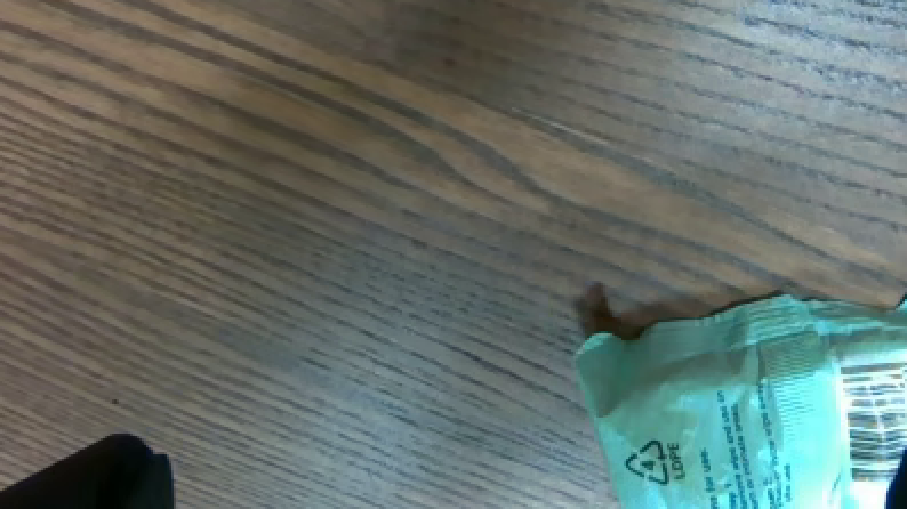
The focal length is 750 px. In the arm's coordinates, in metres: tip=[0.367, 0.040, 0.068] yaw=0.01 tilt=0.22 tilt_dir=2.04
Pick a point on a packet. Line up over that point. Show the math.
Packet: at (764, 407)
Spot straight below the gripper: (544, 281)
Error right in the picture ≈ 0.047 m
Error up in the picture ≈ -0.017 m
Picture right, in the arm's axes = (cos(yaw), sin(yaw)) = (cos(0.01), sin(0.01)) = (1.000, 0.010)
Picture up, in the arm's axes = (-sin(yaw), cos(yaw)) = (-0.010, 1.000)
Move = error right * picture right + error up * picture up = 0.047 * (1.000, 0.010) + (-0.017) * (-0.010, 1.000) = (0.047, -0.017) m
Target = tip + move = (0.367, 0.040) + (0.047, -0.017) = (0.414, 0.023) m
Distance to move = sqrt(0.047^2 + (-0.017)^2) = 0.050 m
Lined up to begin with (within 0.02 m)? 0.050 >= 0.02, so no
